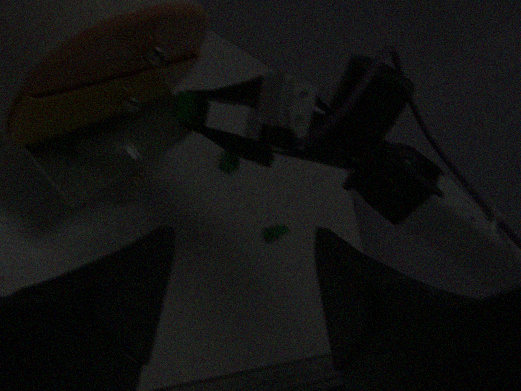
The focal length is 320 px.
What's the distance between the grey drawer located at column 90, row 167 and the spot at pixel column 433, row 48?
about 901 mm
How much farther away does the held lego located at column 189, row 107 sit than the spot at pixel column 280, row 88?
about 103 mm
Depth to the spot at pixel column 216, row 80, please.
about 680 mm
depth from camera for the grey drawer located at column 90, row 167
about 349 mm
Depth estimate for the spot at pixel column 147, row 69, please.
about 331 mm
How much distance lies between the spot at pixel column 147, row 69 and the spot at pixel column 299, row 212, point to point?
about 481 mm
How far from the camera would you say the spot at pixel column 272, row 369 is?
about 538 mm
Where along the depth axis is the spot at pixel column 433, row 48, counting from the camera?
about 843 mm
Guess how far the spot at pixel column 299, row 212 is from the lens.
about 729 mm
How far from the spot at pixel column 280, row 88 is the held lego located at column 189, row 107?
about 139 mm
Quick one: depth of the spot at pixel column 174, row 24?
about 294 mm
